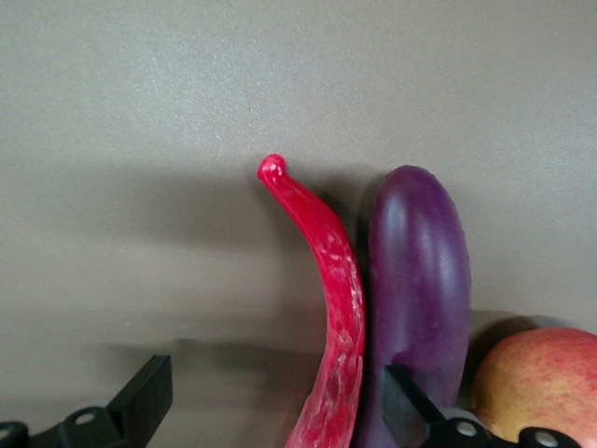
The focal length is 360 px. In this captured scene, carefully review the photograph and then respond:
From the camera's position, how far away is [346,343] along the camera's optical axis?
0.148 metres

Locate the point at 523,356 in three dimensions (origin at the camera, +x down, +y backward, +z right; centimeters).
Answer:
(5.4, -15.2, 9.4)

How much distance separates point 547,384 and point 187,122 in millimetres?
174

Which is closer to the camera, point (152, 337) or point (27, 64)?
point (27, 64)

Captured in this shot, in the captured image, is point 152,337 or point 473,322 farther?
point 473,322

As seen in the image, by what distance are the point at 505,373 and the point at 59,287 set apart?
191 mm

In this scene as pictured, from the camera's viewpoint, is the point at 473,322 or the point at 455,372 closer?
the point at 455,372

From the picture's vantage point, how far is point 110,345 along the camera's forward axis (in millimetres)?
156

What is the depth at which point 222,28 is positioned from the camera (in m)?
0.137

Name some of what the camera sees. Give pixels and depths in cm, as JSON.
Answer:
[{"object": "eggplant", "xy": [414, 289], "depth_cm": 13.5}]

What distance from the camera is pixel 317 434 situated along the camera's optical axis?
150 mm

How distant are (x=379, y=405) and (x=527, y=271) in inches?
3.88

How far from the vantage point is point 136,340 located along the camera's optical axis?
15.7 centimetres

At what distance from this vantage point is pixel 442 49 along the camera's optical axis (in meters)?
0.149

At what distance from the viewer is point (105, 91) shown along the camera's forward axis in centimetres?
13.6

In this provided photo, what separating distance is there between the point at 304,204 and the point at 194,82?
0.209 feet

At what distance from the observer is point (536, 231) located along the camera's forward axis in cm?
17.2

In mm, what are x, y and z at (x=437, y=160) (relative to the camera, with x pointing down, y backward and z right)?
(-30, -159, 60)
